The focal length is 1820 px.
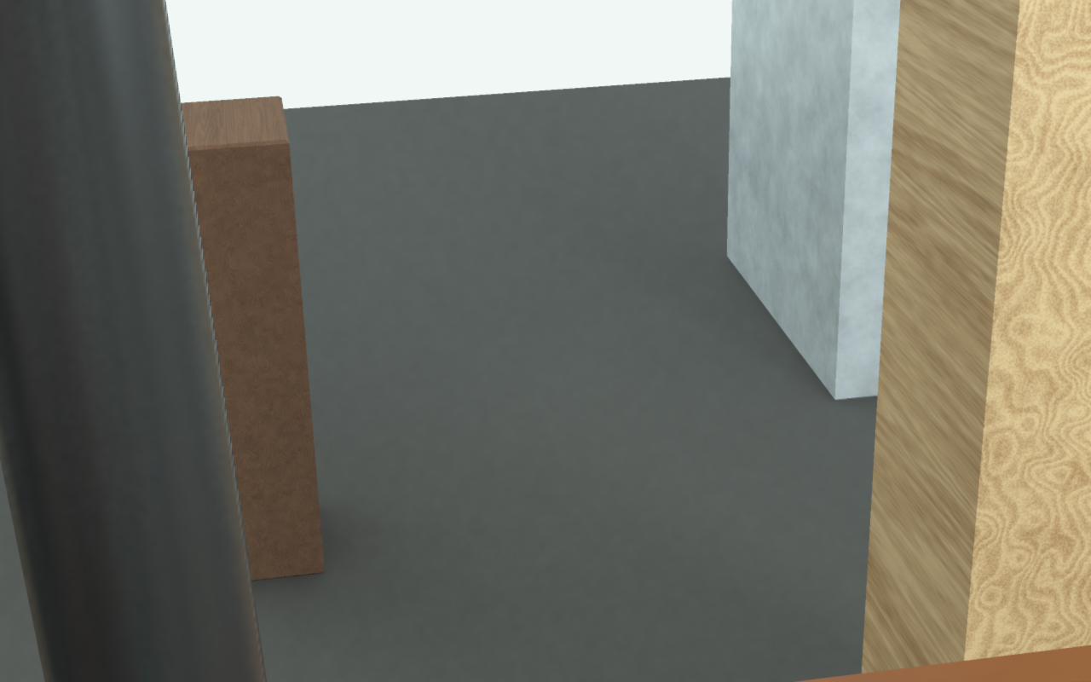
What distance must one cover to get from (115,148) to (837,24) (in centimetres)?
248.0

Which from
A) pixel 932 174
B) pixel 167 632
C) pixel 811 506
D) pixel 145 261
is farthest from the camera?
pixel 811 506

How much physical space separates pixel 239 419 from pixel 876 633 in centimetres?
92.4

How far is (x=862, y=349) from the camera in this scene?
113.57 inches

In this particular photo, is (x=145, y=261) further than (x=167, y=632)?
No

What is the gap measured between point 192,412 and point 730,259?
3.132m

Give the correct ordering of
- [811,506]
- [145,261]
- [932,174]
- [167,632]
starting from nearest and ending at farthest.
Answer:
[145,261]
[167,632]
[932,174]
[811,506]

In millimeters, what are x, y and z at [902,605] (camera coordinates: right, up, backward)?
(338, -251, -1723)

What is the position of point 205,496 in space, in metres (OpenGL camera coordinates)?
(-0.071, -0.033, -0.381)

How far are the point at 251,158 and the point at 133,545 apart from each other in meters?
1.879

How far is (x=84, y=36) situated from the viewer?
1.107 ft

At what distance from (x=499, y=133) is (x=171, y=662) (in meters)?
3.910

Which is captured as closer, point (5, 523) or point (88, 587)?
point (88, 587)

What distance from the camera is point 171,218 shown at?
1.185ft

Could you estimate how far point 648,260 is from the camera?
349.5 cm

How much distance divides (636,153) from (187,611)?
147.71 inches

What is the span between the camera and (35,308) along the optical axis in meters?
0.354

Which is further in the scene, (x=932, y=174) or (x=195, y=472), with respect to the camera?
(x=932, y=174)

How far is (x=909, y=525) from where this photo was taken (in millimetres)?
1684

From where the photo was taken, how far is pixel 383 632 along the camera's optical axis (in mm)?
2328

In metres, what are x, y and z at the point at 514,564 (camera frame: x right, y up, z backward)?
(-0.042, -0.304, -2.474)

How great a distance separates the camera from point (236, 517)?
0.394 m

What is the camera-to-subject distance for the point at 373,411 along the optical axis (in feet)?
9.574
